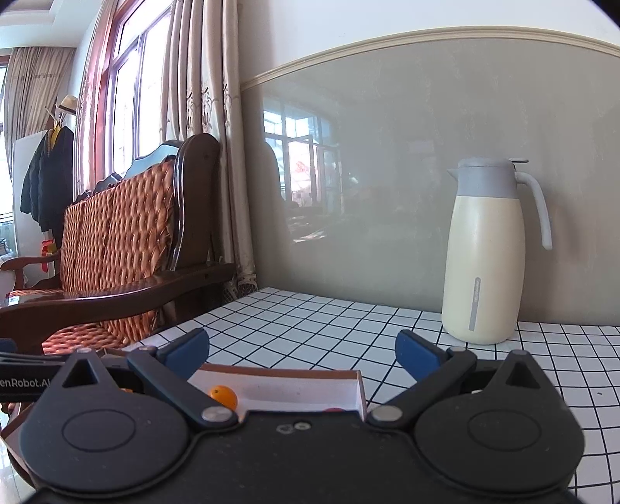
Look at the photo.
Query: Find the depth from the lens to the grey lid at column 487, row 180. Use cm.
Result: Somewhere near 33.1 centimetres.
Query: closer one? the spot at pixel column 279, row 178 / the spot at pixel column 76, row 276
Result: The spot at pixel column 279, row 178 is nearer.
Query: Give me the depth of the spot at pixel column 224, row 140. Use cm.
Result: About 68.7 centimetres from the camera.
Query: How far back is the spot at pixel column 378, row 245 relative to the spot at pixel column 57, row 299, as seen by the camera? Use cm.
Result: It's 23.2 centimetres farther away.
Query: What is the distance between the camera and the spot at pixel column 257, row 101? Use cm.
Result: 67.7 centimetres, roughly.
